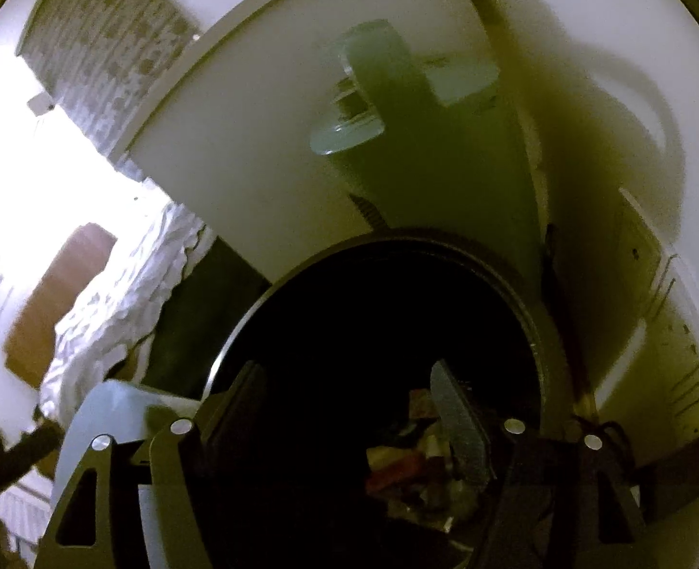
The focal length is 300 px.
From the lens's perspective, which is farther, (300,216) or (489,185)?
(300,216)

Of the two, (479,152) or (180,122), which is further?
(180,122)

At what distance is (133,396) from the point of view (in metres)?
0.218

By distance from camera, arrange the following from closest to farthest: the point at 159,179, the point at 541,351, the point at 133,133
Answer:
the point at 541,351 → the point at 133,133 → the point at 159,179

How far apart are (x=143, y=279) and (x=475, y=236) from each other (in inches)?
32.44

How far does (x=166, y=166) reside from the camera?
0.408 m

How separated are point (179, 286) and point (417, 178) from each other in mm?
745

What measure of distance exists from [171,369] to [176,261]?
31.8 centimetres

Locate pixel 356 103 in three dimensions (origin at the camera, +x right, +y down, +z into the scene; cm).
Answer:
(0.6, -13.3, 19.0)

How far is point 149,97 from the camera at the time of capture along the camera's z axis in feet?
0.988

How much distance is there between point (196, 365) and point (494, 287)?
67.4 centimetres

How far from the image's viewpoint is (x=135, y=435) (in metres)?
0.160

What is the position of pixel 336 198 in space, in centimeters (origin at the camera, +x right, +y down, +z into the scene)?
(-1.9, -13.2, 44.5)

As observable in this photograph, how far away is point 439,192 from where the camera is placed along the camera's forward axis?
7.59 inches

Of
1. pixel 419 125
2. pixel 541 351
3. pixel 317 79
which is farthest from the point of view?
pixel 317 79

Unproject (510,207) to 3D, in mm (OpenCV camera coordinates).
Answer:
(125, -60, 202)

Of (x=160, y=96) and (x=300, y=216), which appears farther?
(x=300, y=216)

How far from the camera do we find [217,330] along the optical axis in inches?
28.26

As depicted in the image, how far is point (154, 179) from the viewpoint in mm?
425

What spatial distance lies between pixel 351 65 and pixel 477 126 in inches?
3.31

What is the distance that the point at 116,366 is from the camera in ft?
1.660

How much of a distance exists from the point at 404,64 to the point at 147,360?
742mm

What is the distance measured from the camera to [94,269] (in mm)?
1911
